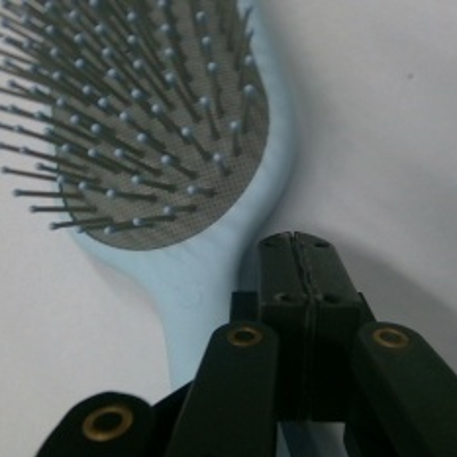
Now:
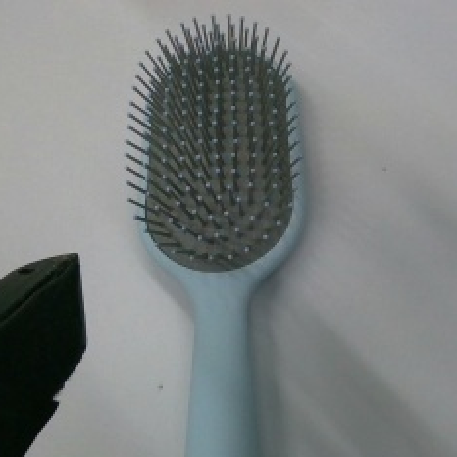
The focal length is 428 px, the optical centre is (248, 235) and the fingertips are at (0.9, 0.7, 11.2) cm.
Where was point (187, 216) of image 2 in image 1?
[109, 172]
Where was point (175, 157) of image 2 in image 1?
[73, 90]
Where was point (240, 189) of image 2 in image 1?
[175, 105]
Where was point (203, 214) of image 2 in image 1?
[130, 162]
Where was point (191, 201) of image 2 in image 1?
[109, 148]
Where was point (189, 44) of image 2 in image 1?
out of view
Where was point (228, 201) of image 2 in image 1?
[161, 129]
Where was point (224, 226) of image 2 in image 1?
[166, 171]
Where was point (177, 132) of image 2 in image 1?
[71, 47]
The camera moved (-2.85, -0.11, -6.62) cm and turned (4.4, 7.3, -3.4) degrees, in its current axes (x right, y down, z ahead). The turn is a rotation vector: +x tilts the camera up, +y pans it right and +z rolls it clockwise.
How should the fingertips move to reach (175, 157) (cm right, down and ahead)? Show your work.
Match in image 1: (73, 90)
Lens distortion: small
Corrected for the turn = (73, 90) rotated by (-4.4, -7.3, 3.4) degrees = (19, 106)
Parallax in x = 19 − 175 = -156 px
Pixels from centre = 19 − 248 = -229 px
Depth = (focal length × move right − pixels from centre × move ahead) ÷ parallax = (428 × (-2.85) − (-229) × (-6.62)) ÷ (-156) = (-1219.8 − 1515.98) ÷ (-156) = -2735.78 ÷ (-156) = 17.5 cm
Right of the camera = (x − centre x) × depth ÷ focal length = (175 − 248) × 17.5 ÷ 428 = -3.0 cm
Down from the camera = (y − centre y) × depth ÷ focal length = (157 − 235) × 17.5 ÷ 428 = -3.2 cm
Offset = (right, down, depth) − fingertips = (-3.0, -3.2, 17.5) − (0.9, 0.7, 11.2) = (-3.9, -3.9, 6.3) cm
If I closed now, would that point be between the fingertips? no
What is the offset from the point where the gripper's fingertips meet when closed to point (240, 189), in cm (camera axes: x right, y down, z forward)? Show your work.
Match in image 1: (175, 105)
Lens distortion: small
Corrected for the turn = (175, 105) rotated by (-4.4, -7.3, 3.4) degrees = (127, 131)
Parallax in x = 127 − 240 = -113 px
Pixels from centre = 127 − 248 = -121 px
Depth = (focal length × move right − pixels from centre × move ahead) ÷ parallax = (428 × (-2.85) − (-121) × (-6.62)) ÷ (-113) = (-1219.8 − 801.02) ÷ (-113) = -2020.82 ÷ (-113) = 17.9 cm
Right of the camera = (x − centre x) × depth ÷ focal length = (240 − 248) × 17.9 ÷ 428 = -0.3 cm
Down from the camera = (y − centre y) × depth ÷ focal length = (189 − 235) × 17.9 ÷ 428 = -1.9 cm
Offset = (right, down, depth) − fingertips = (-0.3, -1.9, 17.9) − (0.9, 0.7, 11.2) = (-1.2, -2.6, 6.7) cm
If I closed now, would that point be between the fingertips? no
